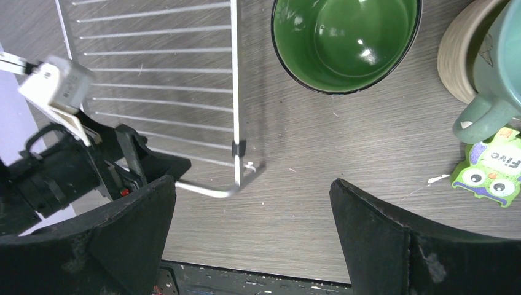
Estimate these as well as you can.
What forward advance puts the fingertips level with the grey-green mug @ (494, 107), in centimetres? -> 2.6
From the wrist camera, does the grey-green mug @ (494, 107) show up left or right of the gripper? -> right
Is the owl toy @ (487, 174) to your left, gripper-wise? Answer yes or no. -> no
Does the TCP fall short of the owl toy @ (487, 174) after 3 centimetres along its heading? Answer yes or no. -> yes
